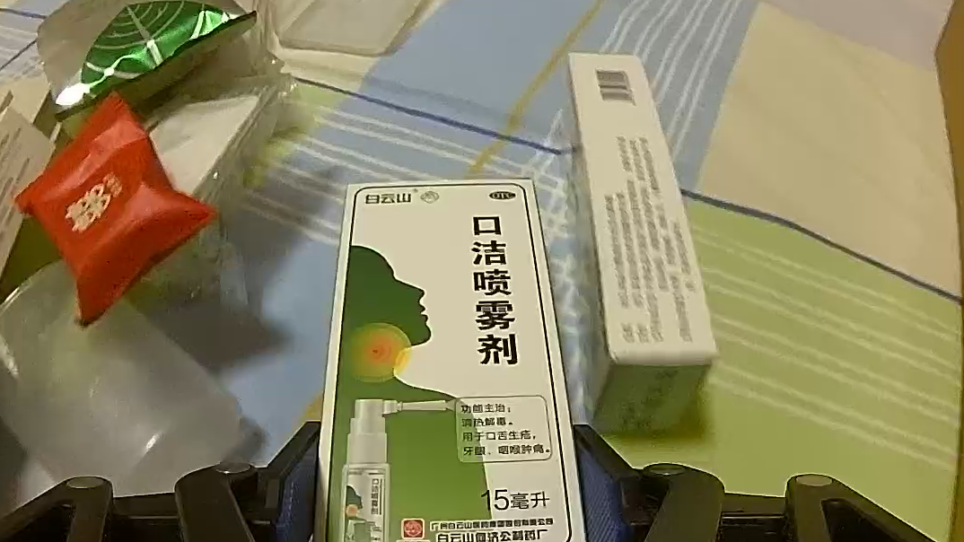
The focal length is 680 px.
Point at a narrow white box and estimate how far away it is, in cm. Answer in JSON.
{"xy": [635, 232], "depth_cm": 16.9}
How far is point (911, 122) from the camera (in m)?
0.259
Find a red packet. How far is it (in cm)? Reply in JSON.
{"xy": [109, 214], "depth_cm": 16.3}
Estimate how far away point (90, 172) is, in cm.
17.5
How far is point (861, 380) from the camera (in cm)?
18.0
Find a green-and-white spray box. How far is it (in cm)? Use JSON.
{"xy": [451, 349], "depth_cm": 13.9}
